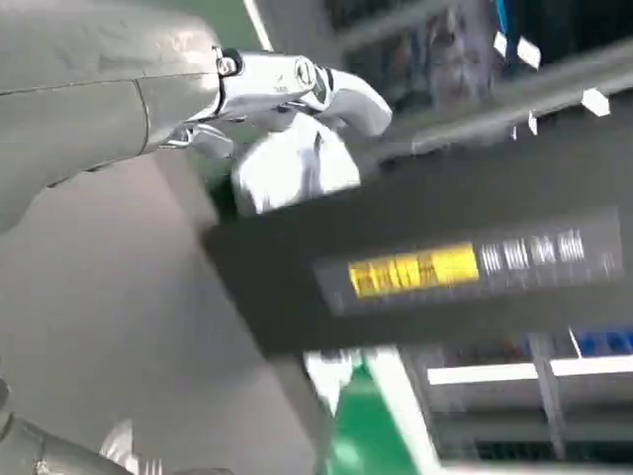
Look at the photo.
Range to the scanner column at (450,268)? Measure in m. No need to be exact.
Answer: Maybe 0.28 m.
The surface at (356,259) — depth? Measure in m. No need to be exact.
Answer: The surface at (356,259) sits about 0.30 m away.
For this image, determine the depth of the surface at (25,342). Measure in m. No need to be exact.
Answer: It's 0.19 m away.
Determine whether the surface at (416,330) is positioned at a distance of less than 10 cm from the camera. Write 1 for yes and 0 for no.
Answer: 0
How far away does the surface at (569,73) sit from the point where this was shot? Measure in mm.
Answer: Close to 1991 mm.
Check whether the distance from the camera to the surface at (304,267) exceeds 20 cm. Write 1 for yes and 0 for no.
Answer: 1
